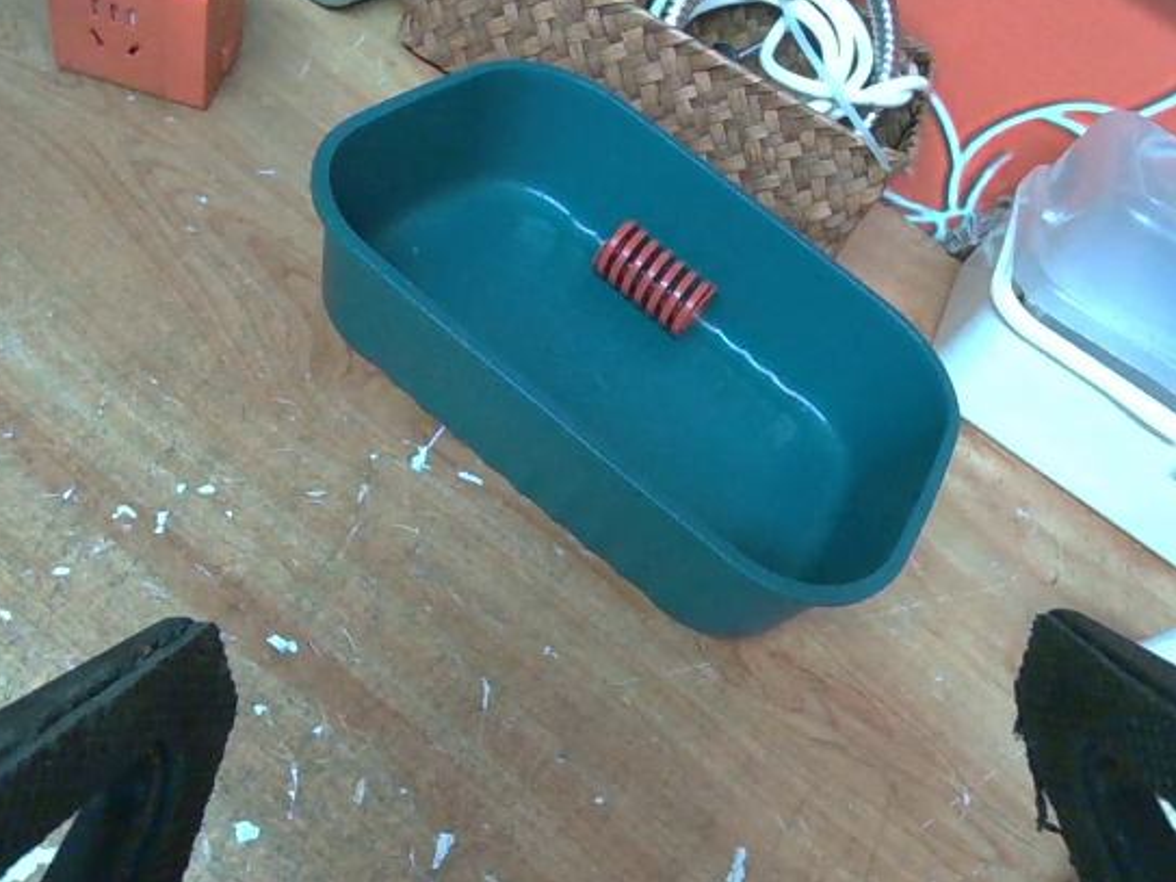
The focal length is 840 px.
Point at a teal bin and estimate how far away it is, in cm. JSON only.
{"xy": [750, 460], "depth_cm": 35.6}
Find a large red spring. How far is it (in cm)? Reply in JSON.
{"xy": [635, 265], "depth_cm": 37.2}
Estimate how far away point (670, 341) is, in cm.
38.1
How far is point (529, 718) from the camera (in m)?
0.260
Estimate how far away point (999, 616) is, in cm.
36.3
